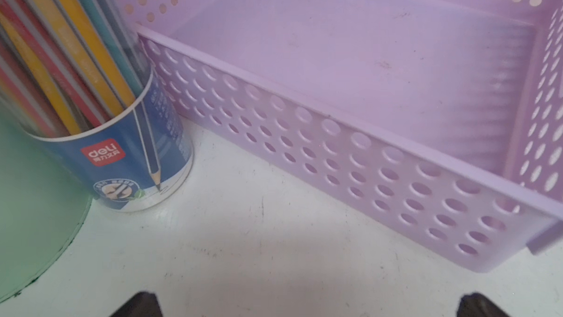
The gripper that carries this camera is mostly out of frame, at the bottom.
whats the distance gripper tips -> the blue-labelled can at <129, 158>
About 11.9 centimeters
